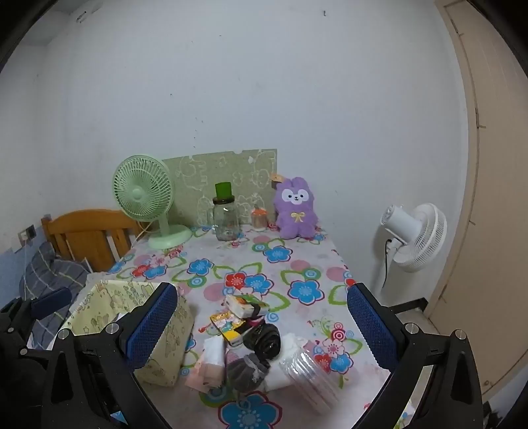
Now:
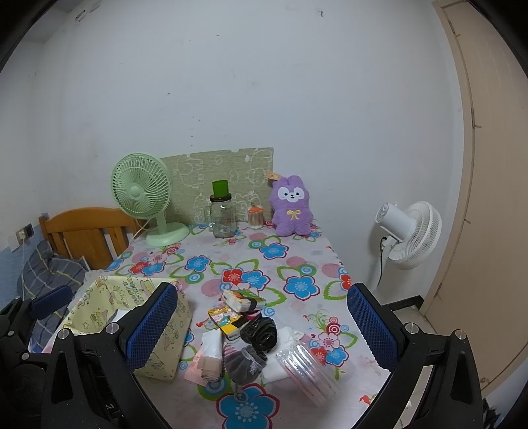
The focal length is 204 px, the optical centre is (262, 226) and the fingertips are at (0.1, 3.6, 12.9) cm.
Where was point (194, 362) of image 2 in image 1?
[196, 369]
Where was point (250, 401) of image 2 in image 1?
[253, 408]
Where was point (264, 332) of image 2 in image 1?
[267, 340]
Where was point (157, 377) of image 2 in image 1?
[158, 383]
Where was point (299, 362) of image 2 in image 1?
[303, 370]
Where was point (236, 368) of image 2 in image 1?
[238, 376]
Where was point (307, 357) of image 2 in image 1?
[310, 365]
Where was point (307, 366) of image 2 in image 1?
[311, 374]
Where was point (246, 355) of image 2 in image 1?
[248, 362]
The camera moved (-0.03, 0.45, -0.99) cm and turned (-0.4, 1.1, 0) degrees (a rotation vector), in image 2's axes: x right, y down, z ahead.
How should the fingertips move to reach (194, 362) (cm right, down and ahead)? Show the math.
In image 1: (196, 369)
Lens distortion: too large to triangulate
Depth ≈ 25.5 cm
Right of the camera ≈ -10.7 cm
Down from the camera ≈ 21.5 cm
From the fingertips = (right, down, depth) − fingertips = (-10.7, 21.5, 25.5) − (0.1, 3.6, 12.9) = (-10.8, 17.9, 12.6) cm
Between the fingers? no
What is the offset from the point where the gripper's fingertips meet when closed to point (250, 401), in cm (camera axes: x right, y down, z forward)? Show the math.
In image 1: (253, 408)
Lens distortion: too large to triangulate
Depth ≈ 20.6 cm
Right of the camera ≈ -1.6 cm
Down from the camera ≈ 24.5 cm
From the fingertips = (right, down, depth) − fingertips = (-1.6, 24.5, 20.6) − (0.1, 3.6, 12.9) = (-1.7, 20.9, 7.7) cm
Between the fingers? no
